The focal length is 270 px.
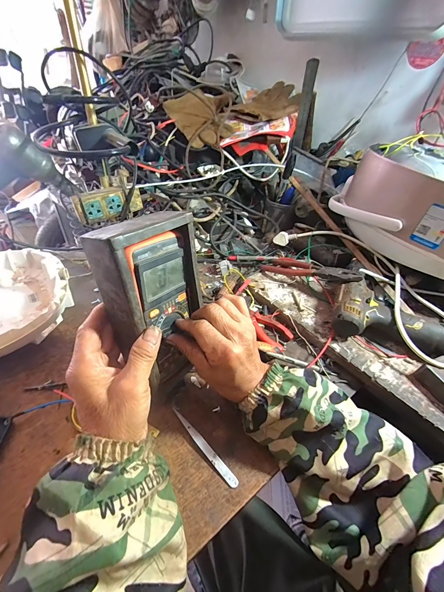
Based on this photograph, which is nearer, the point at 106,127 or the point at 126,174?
the point at 106,127

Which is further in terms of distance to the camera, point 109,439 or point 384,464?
point 384,464

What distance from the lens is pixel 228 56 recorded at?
107.8 cm

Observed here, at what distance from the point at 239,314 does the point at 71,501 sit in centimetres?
22.3

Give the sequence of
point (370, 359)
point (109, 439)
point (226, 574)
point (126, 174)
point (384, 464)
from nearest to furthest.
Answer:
point (109, 439) → point (384, 464) → point (370, 359) → point (226, 574) → point (126, 174)

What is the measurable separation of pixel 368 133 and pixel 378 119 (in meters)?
0.056

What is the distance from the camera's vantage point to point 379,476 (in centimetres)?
30.8

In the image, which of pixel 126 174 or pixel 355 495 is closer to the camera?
pixel 355 495

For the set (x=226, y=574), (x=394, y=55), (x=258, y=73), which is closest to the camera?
(x=226, y=574)

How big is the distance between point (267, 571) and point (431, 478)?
0.347m

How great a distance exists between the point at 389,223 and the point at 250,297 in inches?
11.60

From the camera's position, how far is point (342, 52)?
78.1 cm

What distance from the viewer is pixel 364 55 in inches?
29.41

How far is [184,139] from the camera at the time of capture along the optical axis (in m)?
0.760

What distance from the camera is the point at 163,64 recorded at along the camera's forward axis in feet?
2.932

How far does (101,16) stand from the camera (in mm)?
1300

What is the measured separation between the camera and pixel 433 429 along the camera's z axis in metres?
0.365

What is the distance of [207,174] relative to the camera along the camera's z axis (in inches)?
27.72

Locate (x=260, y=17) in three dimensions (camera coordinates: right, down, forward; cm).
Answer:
(12.8, -92.0, 87.8)

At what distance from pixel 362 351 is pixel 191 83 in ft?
3.103

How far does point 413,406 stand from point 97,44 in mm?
1930

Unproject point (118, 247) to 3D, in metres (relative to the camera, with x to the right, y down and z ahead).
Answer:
(-0.087, -0.041, 0.225)

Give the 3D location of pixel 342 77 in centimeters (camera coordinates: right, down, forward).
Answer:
(37.3, -67.7, 82.2)
